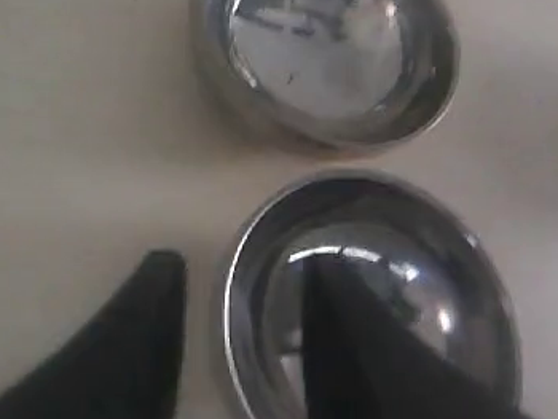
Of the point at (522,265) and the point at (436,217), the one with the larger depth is the point at (522,265).
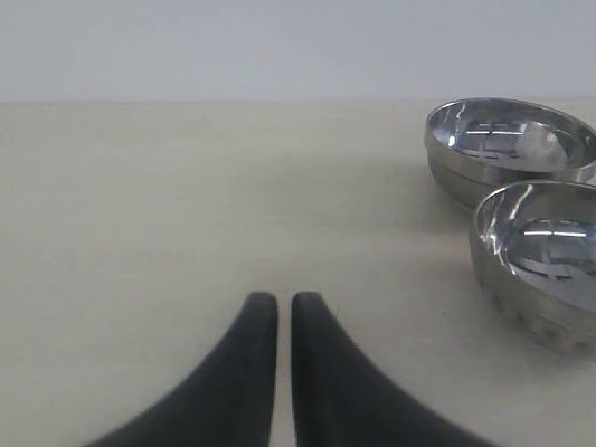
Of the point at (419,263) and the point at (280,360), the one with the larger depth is the point at (419,263).
